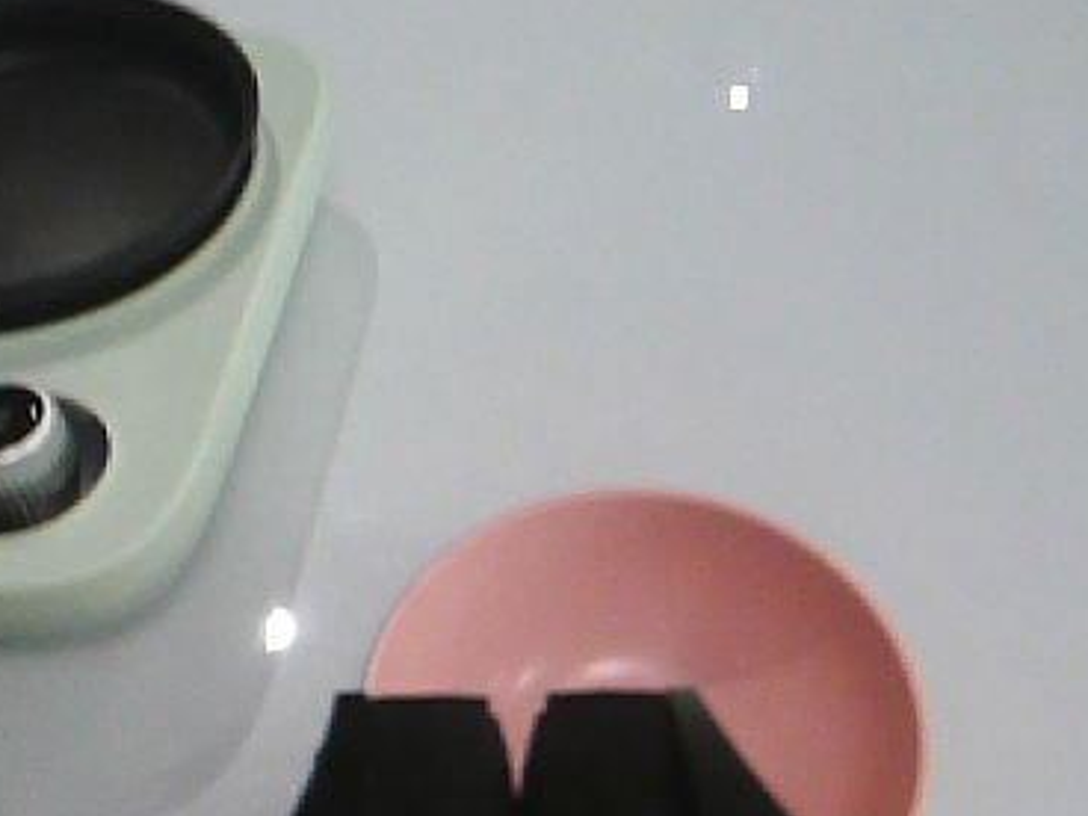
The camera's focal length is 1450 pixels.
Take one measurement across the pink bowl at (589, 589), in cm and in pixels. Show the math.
Actual span: about 12.7 cm
Edges: (423, 575), (921, 737)
Span in pixels = sqrt((921 - 423)^2 + (737 - 575)^2) = 524 px
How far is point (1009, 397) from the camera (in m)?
0.485
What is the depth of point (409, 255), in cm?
54.0
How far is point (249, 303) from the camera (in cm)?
44.3
